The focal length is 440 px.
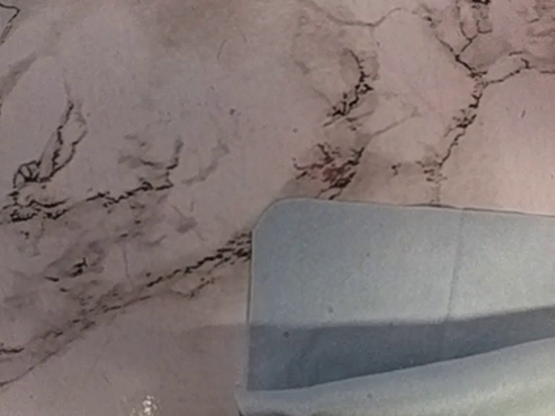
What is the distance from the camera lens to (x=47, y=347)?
4.28 inches

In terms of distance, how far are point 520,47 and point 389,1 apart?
45 mm

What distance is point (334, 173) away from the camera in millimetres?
114

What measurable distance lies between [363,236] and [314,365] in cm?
3.8

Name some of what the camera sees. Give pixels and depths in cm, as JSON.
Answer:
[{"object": "light blue cloth", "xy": [445, 293], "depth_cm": 11.8}]

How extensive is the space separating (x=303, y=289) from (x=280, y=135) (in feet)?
0.13

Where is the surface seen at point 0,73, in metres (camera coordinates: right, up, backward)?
(-0.078, 0.038, -0.104)

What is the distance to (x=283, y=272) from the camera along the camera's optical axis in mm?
114

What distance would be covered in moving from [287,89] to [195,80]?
24mm

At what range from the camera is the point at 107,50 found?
0.352ft

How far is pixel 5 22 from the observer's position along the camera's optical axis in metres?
0.10

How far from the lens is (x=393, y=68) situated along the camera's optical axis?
0.11 meters

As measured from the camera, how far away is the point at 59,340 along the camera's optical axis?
10.9cm

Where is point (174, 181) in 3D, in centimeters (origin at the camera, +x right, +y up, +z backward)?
(-2.6, 0.7, -11.0)

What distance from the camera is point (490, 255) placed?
119 millimetres
